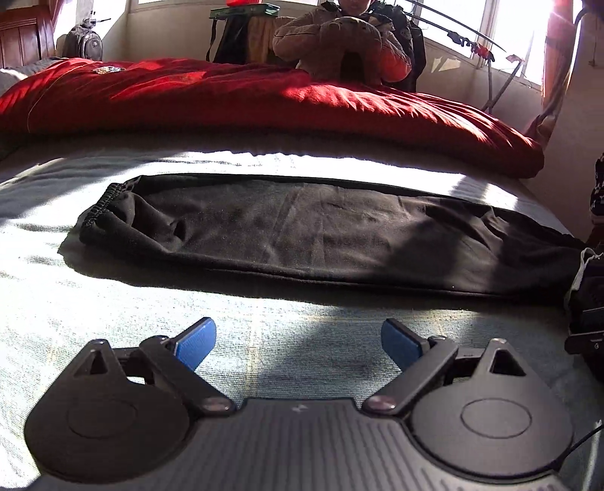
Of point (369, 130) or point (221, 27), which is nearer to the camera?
point (369, 130)

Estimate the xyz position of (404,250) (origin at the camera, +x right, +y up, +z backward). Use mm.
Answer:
(117, 6, -301)

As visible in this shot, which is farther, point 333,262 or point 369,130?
point 369,130

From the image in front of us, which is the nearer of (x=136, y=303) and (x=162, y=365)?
(x=162, y=365)

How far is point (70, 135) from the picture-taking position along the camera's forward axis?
0.46 meters

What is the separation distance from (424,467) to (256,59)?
5.717ft

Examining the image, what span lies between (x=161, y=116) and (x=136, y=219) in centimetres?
33.2

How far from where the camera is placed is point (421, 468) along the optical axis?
0.04 meters

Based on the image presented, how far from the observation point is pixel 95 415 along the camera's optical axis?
0.146 ft

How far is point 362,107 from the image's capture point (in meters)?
0.54

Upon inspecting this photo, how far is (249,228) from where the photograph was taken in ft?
0.97

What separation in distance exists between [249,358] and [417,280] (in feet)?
0.57

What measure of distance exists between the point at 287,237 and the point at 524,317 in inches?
11.57

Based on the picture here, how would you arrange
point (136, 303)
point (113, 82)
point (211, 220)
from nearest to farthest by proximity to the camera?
point (136, 303), point (211, 220), point (113, 82)

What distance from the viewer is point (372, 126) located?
555 millimetres

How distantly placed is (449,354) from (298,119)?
545 millimetres

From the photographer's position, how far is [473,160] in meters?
0.66

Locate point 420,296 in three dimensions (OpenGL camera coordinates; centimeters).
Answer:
(11.6, -3.9, -25.2)

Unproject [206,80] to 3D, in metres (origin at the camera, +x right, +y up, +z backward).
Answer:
(-0.204, 0.384, -0.508)

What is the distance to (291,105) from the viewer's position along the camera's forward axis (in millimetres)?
512

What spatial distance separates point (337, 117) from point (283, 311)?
465 millimetres

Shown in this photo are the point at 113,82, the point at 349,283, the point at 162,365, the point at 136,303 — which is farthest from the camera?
the point at 113,82

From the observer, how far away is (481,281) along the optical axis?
0.28 metres
